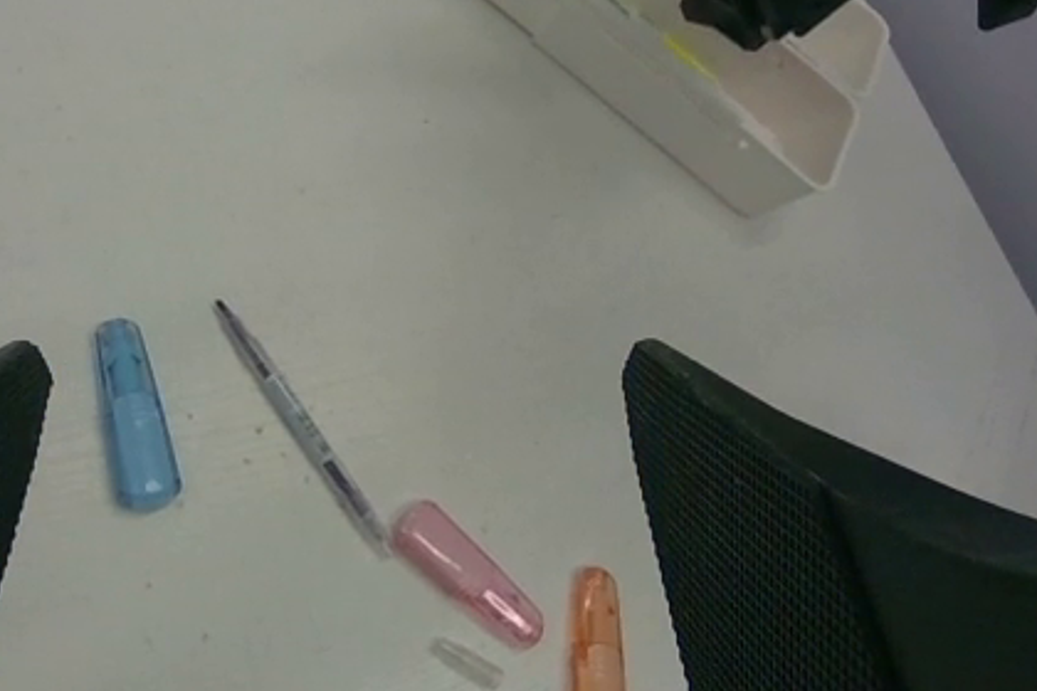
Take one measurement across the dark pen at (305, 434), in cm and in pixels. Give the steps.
Actual size ≈ 14.4 cm
Endpoints: (215, 301), (387, 555)
Apparent size = √((387 − 215)² + (555 − 301)²) = 307 px
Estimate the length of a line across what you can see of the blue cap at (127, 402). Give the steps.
Actual size ≈ 8.6 cm
Endpoints: (107, 320), (154, 509)
Apparent size = √((154 − 107)² + (509 − 320)²) = 195 px
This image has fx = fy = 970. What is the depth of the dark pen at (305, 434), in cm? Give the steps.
Distance = focal length × actual size ÷ apparent size = 970 × 14.4 ÷ 307 = 45.5 cm
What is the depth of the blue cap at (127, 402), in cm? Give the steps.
Distance = focal length × actual size ÷ apparent size = 970 × 8.6 ÷ 195 = 42.8 cm
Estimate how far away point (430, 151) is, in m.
0.557
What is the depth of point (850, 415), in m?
0.599
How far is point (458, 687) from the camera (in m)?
0.435
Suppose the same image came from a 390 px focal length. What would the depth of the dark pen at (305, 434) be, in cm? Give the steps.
Distance = focal length × actual size ÷ apparent size = 390 × 14.4 ÷ 307 = 18.3 cm
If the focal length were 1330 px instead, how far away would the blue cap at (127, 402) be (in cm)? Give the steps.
Distance = focal length × actual size ÷ apparent size = 1330 × 8.6 ÷ 195 = 58.7 cm
